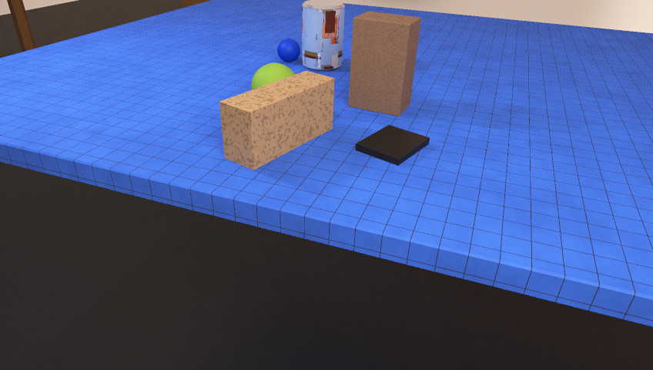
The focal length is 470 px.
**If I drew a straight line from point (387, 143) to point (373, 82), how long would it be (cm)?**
About 13 cm.

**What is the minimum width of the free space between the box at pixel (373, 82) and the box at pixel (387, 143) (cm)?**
About 6 cm.

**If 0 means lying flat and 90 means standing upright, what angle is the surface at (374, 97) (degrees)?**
About 90 deg.

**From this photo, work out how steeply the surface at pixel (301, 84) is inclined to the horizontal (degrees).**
About 0 deg.

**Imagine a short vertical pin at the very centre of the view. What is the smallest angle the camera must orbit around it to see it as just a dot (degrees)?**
About 59 deg.

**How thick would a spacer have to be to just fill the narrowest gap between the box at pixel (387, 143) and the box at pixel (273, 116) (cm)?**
About 6 cm.

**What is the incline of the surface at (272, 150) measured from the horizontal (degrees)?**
About 90 deg.

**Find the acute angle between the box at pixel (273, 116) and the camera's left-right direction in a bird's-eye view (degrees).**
About 53 deg.

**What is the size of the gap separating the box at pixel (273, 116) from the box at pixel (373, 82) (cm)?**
About 8 cm.

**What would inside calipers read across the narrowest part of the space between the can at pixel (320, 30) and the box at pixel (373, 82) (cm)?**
About 13 cm.

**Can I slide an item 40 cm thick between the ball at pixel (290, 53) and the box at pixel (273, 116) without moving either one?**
No.

